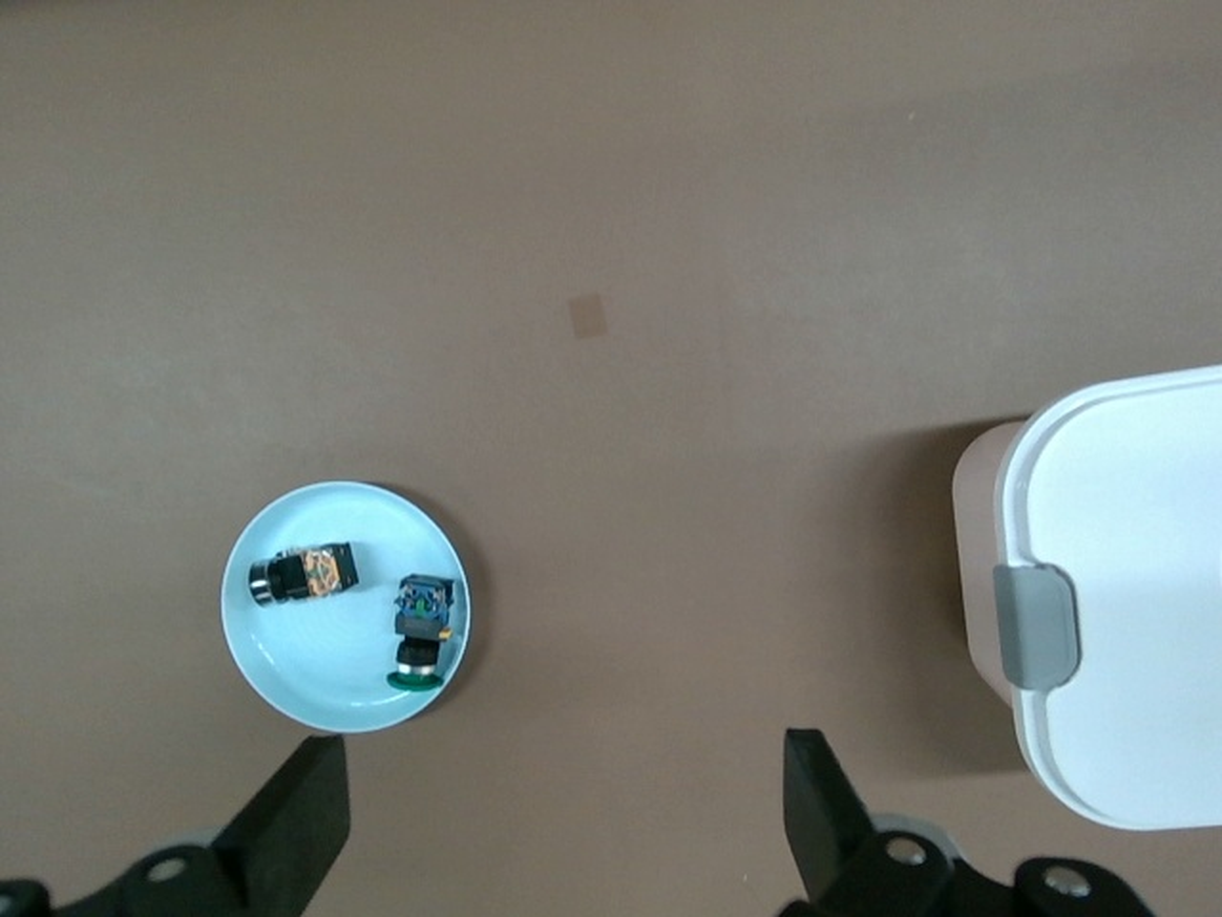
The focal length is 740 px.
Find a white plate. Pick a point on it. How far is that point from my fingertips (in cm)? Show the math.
Where the fingertips would meet: at (570, 746), depth ≈ 16.4 cm
White plate: at (316, 658), depth ≈ 55.3 cm
Ahead = object depth - fingertip depth = 55.3 - 16.4 = 38.9 cm
Right of the fingertips ≈ -21.6 cm
Down from the fingertips ≈ 8.1 cm
Distance = √(ahead² + right² + down²) = √(38.9² + (-21.6)² + 8.1²) = 45.2 cm
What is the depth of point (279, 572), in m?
0.521
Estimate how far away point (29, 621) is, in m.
0.567
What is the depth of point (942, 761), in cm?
53.9
